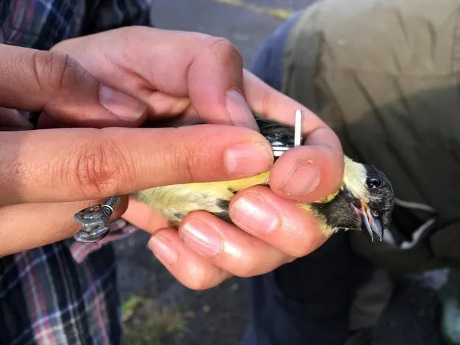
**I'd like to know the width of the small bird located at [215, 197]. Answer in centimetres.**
The small bird located at [215, 197]: about 3.8 centimetres.

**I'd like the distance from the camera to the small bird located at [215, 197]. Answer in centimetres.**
Close to 24.5 centimetres.

